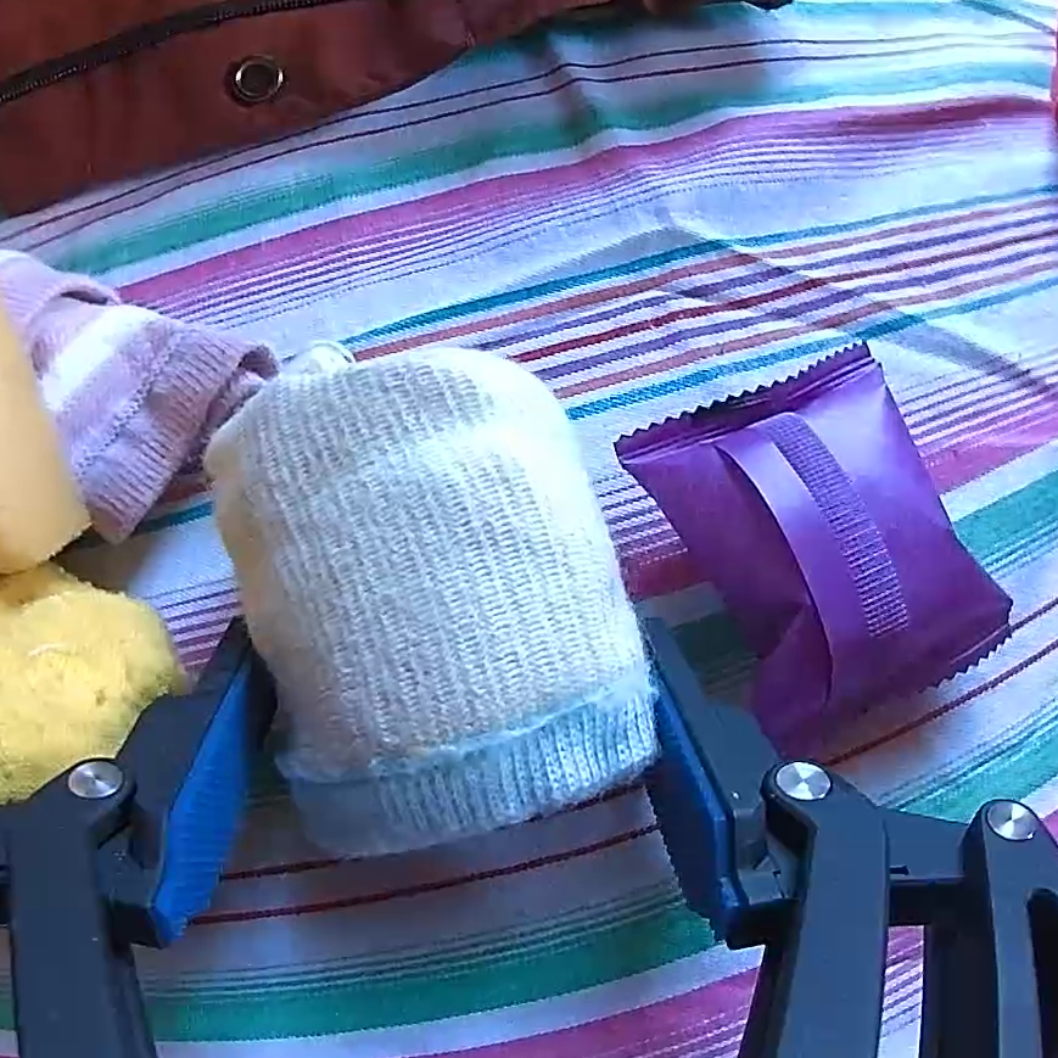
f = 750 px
(1) Looking at the picture, what's the actual width of the cream knitted sock roll at pixel [437, 614]?
Solution: 5.1cm.
(2) distance from camera to the cream knitted sock roll at pixel [437, 614]?
Solution: 9.0cm.
(3) Say the depth of the purple packet at pixel [796, 493].
Solution: 10.3cm.
